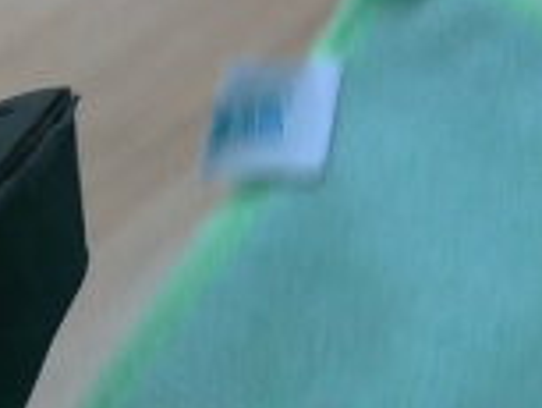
Let me know the depth of the spot at (529, 225). Give it in cm.
14.9 cm

How far from the spot at (465, 207) is the spot at (125, 338) (cm)?
7.1 cm

What is the distance between the camera and the spot at (469, 164) (cm)?
15.5 cm

